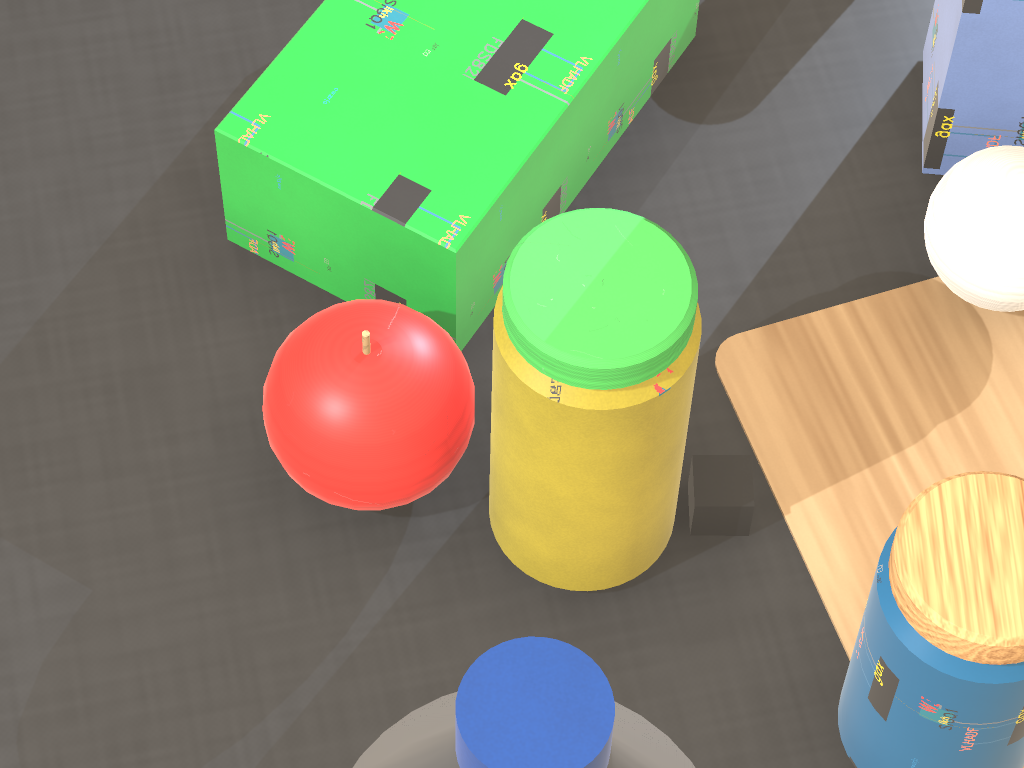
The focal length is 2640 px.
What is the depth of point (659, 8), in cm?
92.9
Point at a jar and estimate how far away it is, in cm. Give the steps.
Position in the image: (591, 397)
Edges: (492, 396), (691, 402)
Size in pixels = √((691 - 492)² + (402 - 396)²) = 199 px
True size ≈ 6.0 cm
Depth = focal length · true size / size in pixels = 2640 · 6.0 / 199 = 79.6 cm
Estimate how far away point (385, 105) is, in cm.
88.6
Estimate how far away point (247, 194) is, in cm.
90.0
